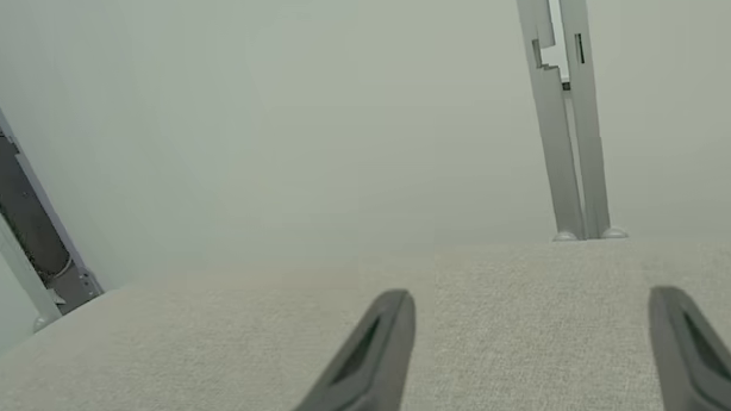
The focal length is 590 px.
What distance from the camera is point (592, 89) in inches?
27.76

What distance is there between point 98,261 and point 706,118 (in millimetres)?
1158

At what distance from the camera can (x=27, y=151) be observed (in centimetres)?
124.8

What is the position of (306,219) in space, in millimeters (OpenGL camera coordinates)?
(-91, -25, -1011)

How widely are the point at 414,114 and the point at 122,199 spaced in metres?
0.624

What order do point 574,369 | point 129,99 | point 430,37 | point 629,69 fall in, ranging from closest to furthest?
point 574,369, point 629,69, point 430,37, point 129,99

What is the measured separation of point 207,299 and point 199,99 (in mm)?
504

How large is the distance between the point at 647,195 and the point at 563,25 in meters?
0.242

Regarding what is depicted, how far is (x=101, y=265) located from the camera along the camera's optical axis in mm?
1308

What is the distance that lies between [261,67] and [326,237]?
276mm

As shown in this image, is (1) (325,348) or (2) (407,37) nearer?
(1) (325,348)

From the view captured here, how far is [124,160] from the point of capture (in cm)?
114.7

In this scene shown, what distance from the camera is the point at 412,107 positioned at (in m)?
0.837

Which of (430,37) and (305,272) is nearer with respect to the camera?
(305,272)

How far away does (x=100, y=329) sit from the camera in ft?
1.980

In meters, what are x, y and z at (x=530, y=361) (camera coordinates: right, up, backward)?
(0.094, -0.091, -0.327)

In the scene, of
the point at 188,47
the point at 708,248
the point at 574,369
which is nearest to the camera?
the point at 574,369

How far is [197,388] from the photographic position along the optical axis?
0.426 metres

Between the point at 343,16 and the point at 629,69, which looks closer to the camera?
the point at 629,69

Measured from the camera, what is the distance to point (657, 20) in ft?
2.094

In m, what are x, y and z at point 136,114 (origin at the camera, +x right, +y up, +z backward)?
(-0.362, 0.144, -1.084)

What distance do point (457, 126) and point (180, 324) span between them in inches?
17.46

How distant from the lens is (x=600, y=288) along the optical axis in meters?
0.382
